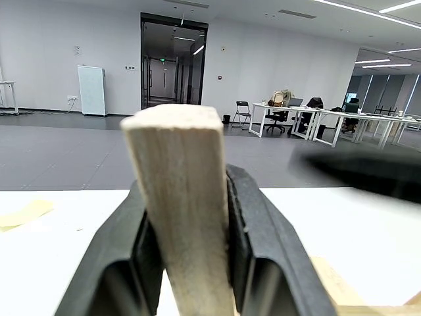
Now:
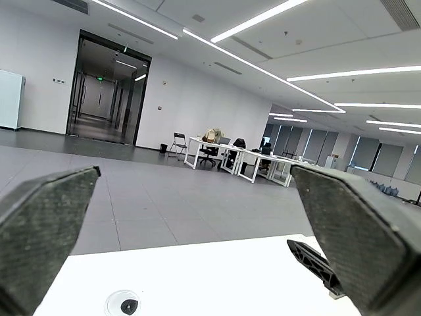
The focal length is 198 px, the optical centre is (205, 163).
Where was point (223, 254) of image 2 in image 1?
[296, 199]
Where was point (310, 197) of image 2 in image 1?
on the gripper
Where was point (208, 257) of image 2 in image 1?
[279, 200]
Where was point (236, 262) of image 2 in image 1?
[312, 207]
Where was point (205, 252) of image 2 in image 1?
[275, 196]
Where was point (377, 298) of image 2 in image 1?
on the gripper
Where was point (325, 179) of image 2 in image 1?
on the gripper
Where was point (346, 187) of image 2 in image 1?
on the gripper
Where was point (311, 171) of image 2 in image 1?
on the gripper
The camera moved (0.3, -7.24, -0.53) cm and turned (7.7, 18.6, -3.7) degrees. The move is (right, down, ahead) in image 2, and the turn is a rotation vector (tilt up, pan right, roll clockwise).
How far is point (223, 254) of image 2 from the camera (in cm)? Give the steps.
Same point in image 1: (296, 199)
Lens distortion: small
With the camera's turn undone = (296, 199) rotated by (-7.7, -18.6, 3.7) degrees = (225, 227)
Shift in y = 227 − 254 = -27 px
Pixels from centre = 227 − 163 = 64 px
Depth = (focal length × move down − pixels from centre × move ahead) ÷ shift = (198 × (-7.24) − 64 × (-0.53)) ÷ (-27) = (-1433.52 − (-33.92)) ÷ (-27) = -1399.6 ÷ (-27) = 51.8 cm
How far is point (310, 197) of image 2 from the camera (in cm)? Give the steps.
Same point in image 1: it moves with the camera, so can't triangulate
Depth ≈ 8.0 cm
